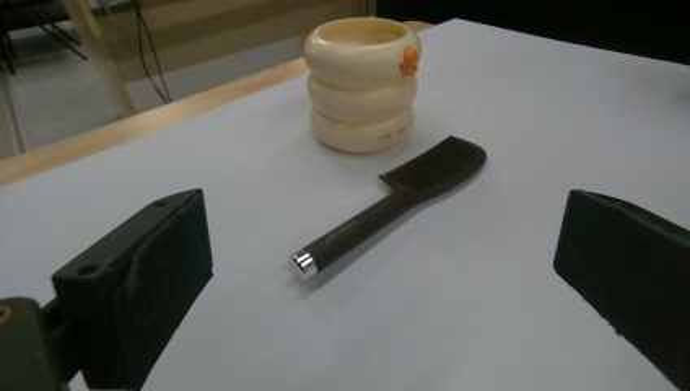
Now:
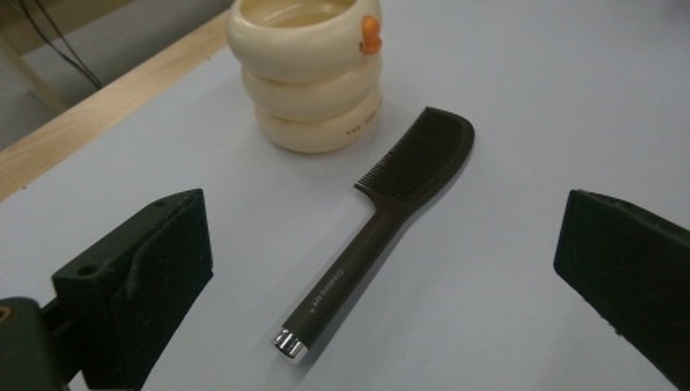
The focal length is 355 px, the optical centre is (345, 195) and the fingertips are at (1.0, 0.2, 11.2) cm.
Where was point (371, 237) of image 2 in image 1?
[385, 206]
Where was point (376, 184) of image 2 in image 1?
[396, 176]
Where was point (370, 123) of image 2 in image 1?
[400, 135]
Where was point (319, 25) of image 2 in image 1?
[374, 46]
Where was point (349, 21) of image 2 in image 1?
[395, 48]
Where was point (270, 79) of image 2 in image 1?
[329, 82]
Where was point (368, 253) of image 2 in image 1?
[380, 216]
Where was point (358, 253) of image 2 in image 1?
[372, 214]
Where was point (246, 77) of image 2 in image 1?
[310, 85]
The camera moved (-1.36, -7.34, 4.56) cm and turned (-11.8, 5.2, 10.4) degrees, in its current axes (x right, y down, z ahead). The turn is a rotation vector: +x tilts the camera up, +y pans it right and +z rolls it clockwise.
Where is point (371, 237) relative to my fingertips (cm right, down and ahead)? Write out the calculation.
In image 1: (385, 206)
Lens distortion: small
Without the rotation = (385, 206) rotated by (11.8, -5.2, -10.4) degrees = (348, 128)
Parallax in y = 128 − 237 = -109 px
Pixels from centre = 128 − 195 = -67 px
Depth = (focal length × move down − pixels from centre × move ahead) / parallax = (355 × (-7.34) − (-67) × 4.56) / (-109) = (-2605.7 − (-305.52)) / (-109) = -2300.18 / (-109) = 21.1 cm
Right of the camera = (x − centre x) × depth / focal length = (371 − 345) × 21.1 / 355 = 1.5 cm
Down from the camera = (y − centre y) × depth / focal length = (237 − 195) × 21.1 / 355 = 2.5 cm
From the fingertips = (right, down, depth) − fingertips = (1.5, 2.5, 21.1) − (1.0, 0.2, 11.2) = (0.5, 2.3, 9.9) cm
Between the fingers? no
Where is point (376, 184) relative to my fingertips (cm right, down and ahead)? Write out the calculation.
In image 1: (396, 176)
Lens distortion: small
Without the rotation = (396, 176) rotated by (11.8, -5.2, -10.4) degrees = (354, 95)
Parallax in y = 95 − 184 = -89 px
Pixels from centre = 95 − 195 = -100 px
Depth = (focal length × move down − pixels from centre × move ahead) / parallax = (355 × (-7.34) − (-100) × 4.56) / (-89) = (-2605.7 − (-456)) / (-89) = -2149.7 / (-89) = 24.2 cm
Right of the camera = (x − centre x) × depth / focal length = (376 − 345) × 24.2 / 355 = 2.1 cm
Down from the camera = (y − centre y) × depth / focal length = (184 − 195) × 24.2 / 355 = -0.7 cm
From the fingertips = (right, down, depth) − fingertips = (2.1, -0.7, 24.2) − (1.0, 0.2, 11.2) = (1.1, -0.9, 13.0) cm
Between the fingers? no
